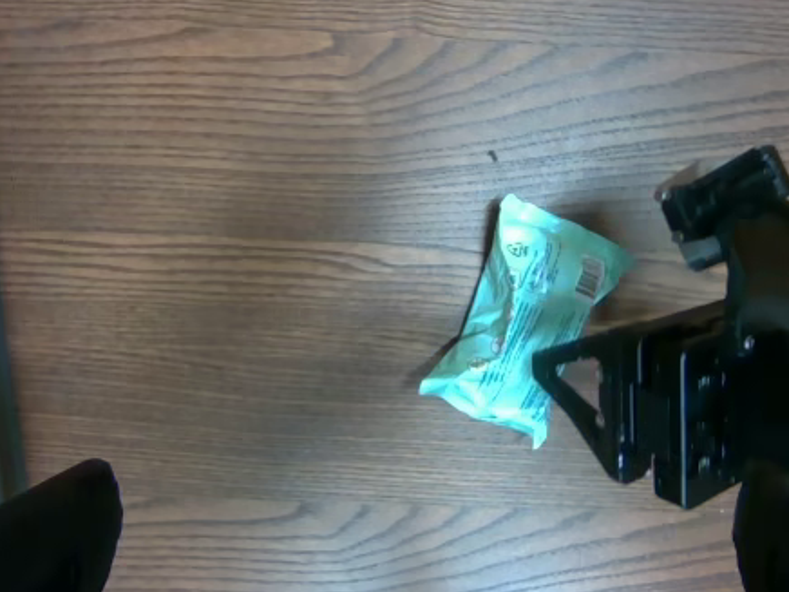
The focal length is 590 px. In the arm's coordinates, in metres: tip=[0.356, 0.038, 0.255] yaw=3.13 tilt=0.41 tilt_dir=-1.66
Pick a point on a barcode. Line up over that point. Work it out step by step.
Barcode: pixel (590, 265)
Going straight down, the gripper lands at: (402, 319)
Offset right in the image ≈ 0.106 m
Offset up in the image ≈ 0.034 m
Image right, in the arm's axes = (cos(yaw), sin(yaw)) = (cos(3.13), sin(3.13)) = (-1.000, 0.012)
Image up, in the arm's axes = (-sin(yaw), cos(yaw)) = (-0.012, -1.000)
Move = offset right × image right + offset up × image up = 0.106 × (-1.000, 0.012) + 0.034 × (-0.012, -1.000) = (-0.106, -0.033) m
New position = tip + move = (0.356, 0.038) + (-0.106, -0.033) = (0.250, 0.005) m
Length of the move = √((-0.106)² + (-0.033)²) = 0.111 m
Already lined up (within 0.02 m)? 0.111 ≥ 0.02, so no
